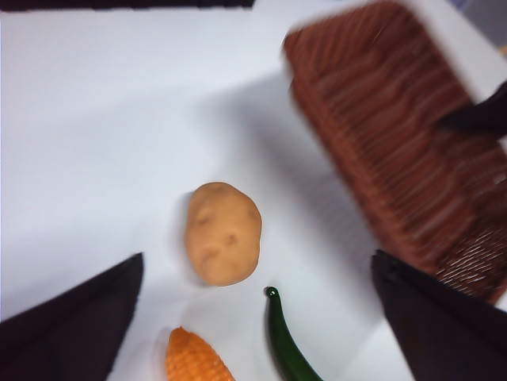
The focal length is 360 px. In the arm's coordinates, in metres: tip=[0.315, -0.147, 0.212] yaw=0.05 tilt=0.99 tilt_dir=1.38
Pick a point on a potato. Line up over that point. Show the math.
Potato: pixel (223, 232)
Going straight down, the gripper lands at: (185, 346)
Gap right in the image ≈ 0.016 m
Gap up in the image ≈ 0.077 m
Image right, in the arm's axes = (cos(yaw), sin(yaw)) = (cos(0.05), sin(0.05)) = (0.999, 0.050)
Image up, in the arm's axes = (-sin(yaw), cos(yaw)) = (-0.050, 0.999)
Move = gap right · image right + gap up · image up = 0.016 · (0.999, 0.050) + 0.077 · (-0.050, 0.999) = (0.012, 0.078) m
Target = tip + move = (0.315, -0.147) + (0.012, 0.078) = (0.327, -0.069) m
Length of the move = √(0.012² + 0.078²) = 0.079 m
Lined up before moving (within 0.02 m)? 0.079 ≥ 0.02, so no
